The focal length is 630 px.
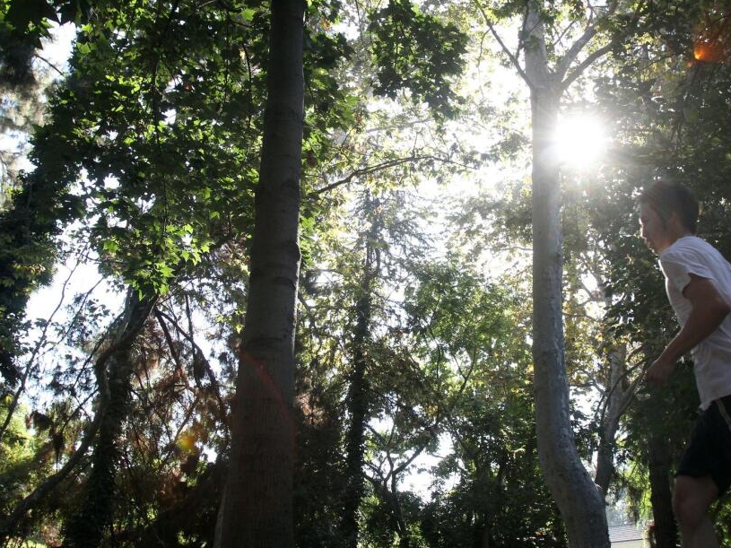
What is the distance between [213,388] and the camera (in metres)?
13.1

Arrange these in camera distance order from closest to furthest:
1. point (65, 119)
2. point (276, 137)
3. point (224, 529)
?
point (224, 529) < point (276, 137) < point (65, 119)

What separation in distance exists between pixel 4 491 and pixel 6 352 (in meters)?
3.10

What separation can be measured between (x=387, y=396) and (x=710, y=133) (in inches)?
384

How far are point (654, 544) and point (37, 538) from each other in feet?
48.7

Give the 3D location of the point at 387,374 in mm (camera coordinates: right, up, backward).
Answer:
(531, -2349, -14766)

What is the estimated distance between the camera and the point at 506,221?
567 inches

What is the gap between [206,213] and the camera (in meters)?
7.82

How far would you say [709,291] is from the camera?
240 centimetres

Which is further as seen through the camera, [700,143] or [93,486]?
[93,486]

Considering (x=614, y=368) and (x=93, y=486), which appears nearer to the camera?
(x=93, y=486)

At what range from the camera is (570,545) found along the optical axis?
271 inches

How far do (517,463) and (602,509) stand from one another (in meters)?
6.43

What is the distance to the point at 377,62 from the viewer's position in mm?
7198

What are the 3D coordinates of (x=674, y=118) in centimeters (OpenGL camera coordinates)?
(389, 195, -749)

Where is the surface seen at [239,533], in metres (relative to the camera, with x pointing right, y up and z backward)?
(-0.58, -1.21, -3.03)

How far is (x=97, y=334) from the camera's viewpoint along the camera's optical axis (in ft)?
44.9

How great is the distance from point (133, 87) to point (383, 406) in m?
9.96

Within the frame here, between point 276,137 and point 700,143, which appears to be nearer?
point 276,137

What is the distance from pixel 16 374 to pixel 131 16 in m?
10.6

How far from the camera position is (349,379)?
592 inches

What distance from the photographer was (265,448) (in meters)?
3.21

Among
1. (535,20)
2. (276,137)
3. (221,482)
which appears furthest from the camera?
(221,482)
